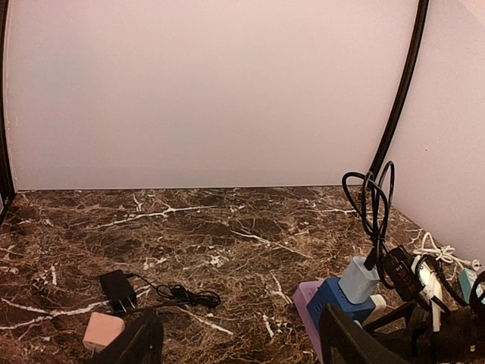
**Question:** If only the left half of the picture were blacked out, would the black adapter at (120, 293) be mostly blacked out too?
**Answer:** Yes.

**Question:** Would tapping the blue block at (329, 293) from the left move it closer to the middle of the image?
**Answer:** No.

**Question:** If the black adapter at (120, 293) slides right in the image, does the sideways gap between it and the blue block at (329, 293) get smaller?
**Answer:** Yes.

